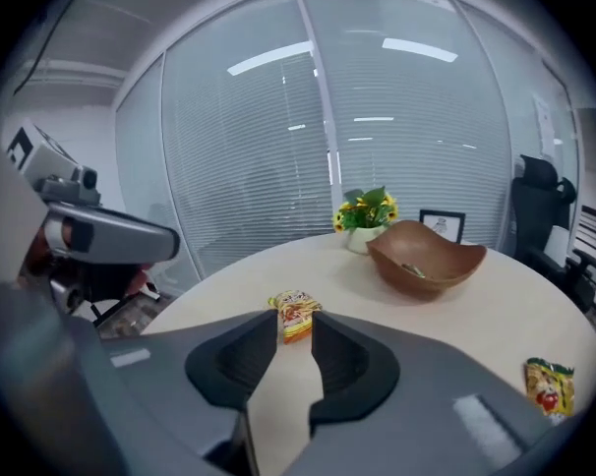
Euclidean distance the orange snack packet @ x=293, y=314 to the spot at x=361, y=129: 0.722 m.
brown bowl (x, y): x=427, y=259
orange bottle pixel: Not found.
